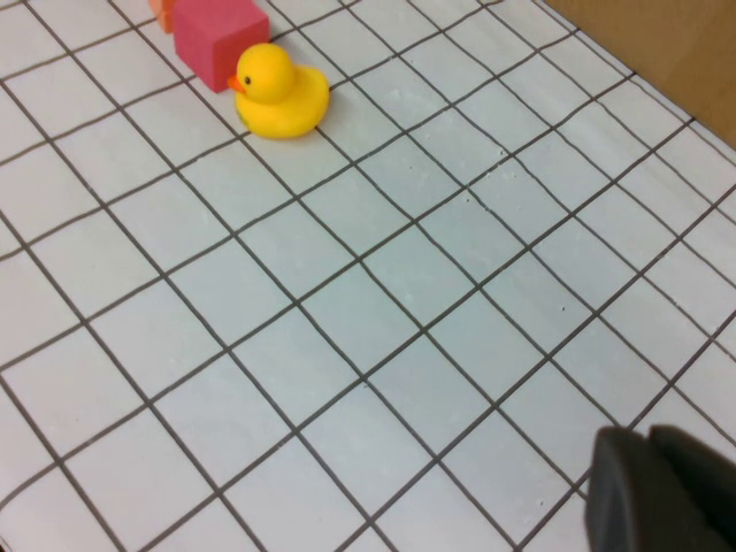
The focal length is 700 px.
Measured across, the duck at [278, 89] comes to 49mm.
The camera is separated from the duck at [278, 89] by 356mm.
